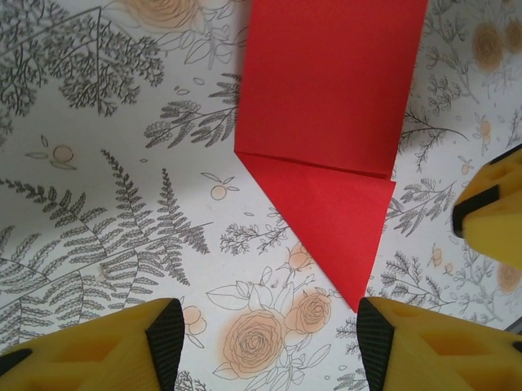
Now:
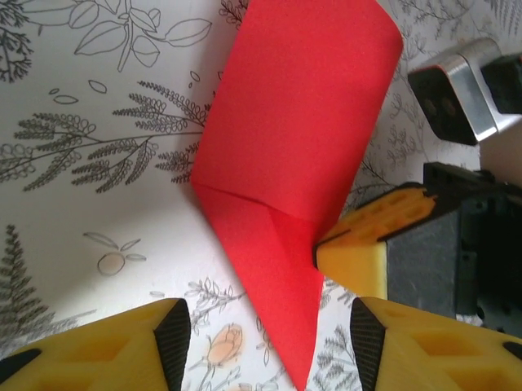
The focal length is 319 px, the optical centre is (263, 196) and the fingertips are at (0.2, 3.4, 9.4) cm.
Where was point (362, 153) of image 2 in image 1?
[405, 102]
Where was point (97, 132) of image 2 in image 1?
[201, 109]
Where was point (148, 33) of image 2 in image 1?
[223, 42]
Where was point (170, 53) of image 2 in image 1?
[238, 51]
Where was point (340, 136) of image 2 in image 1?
[375, 90]
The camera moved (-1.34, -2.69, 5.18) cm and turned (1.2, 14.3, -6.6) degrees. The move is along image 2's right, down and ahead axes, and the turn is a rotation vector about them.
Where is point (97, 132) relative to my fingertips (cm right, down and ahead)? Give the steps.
Match in image 1: (201, 109)
Lens distortion: small
Corrected for the turn = (201, 109) rotated by (-1.2, -14.3, 6.6) degrees = (124, 98)
Shift in y = 98 - 132 = -34 px
Pixels from centre = 98 - 196 = -98 px
Depth = (focal length × move down - pixels from centre × move ahead) / shift = (319 × (-2.69) - (-98) × 5.18) / (-34) = (-858.11 - (-507.64)) / (-34) = -350.47 / (-34) = 10.3 cm
Right of the camera = (x - centre x) × depth / focal length = (97 - 263) × 10.3 / 319 = -5.4 cm
Down from the camera = (y - centre y) × depth / focal length = (132 - 196) × 10.3 / 319 = -2.1 cm
Offset = (right, down, depth) - fingertips = (-5.4, -2.1, 10.3) - (0.2, 3.4, 9.4) = (-5.6, -5.5, 0.9) cm
Between the fingers? no
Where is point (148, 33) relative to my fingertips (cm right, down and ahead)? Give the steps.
Match in image 1: (223, 42)
Lens distortion: small, but the shift is too small to rely on once the turn is undone
Depth by eye ≈ 10.7 cm
Right of the camera = (x - centre x) × depth / focal length = (148 - 263) × 10.7 / 319 = -3.9 cm
Down from the camera = (y - centre y) × depth / focal length = (33 - 196) × 10.7 / 319 = -5.5 cm
Offset = (right, down, depth) - fingertips = (-3.9, -5.5, 10.7) - (0.2, 3.4, 9.4) = (-4.1, -8.9, 1.3) cm
Between the fingers? no
